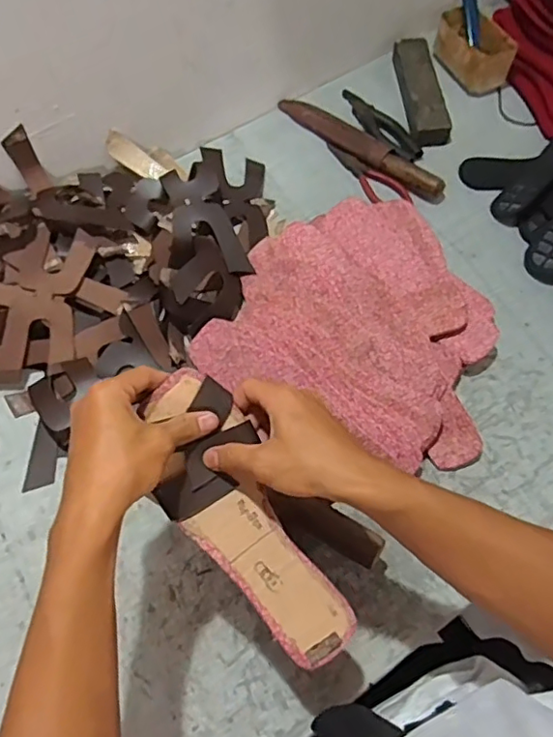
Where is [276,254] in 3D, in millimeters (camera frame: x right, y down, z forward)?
(1, -138, 708)

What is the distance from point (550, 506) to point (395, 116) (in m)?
0.59

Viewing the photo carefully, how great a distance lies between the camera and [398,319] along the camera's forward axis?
674mm

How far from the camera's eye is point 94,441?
0.38 metres

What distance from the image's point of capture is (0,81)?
610 mm

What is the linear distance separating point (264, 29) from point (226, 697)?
788mm

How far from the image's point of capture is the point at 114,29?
0.64 metres

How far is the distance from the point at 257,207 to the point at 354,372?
0.28 m

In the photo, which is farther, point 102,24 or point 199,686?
point 102,24

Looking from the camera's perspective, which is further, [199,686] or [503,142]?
[503,142]

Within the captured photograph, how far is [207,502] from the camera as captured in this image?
0.44 m

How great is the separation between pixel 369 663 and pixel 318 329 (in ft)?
1.13

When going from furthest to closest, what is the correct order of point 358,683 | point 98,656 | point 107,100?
point 107,100 → point 358,683 → point 98,656

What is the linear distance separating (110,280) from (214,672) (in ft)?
1.44

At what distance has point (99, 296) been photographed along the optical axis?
0.68 m

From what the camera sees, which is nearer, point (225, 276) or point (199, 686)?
point (199, 686)

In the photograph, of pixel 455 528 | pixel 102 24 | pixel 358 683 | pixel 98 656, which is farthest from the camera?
pixel 102 24

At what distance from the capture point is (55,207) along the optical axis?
690mm

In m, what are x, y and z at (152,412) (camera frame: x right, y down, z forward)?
(-0.093, 0.033, 0.437)

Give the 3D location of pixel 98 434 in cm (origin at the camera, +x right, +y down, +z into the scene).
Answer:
(-11.7, 4.3, 38.0)

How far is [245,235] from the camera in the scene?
2.512 feet

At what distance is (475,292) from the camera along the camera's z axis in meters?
0.71

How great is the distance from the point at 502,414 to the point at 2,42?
2.176 ft
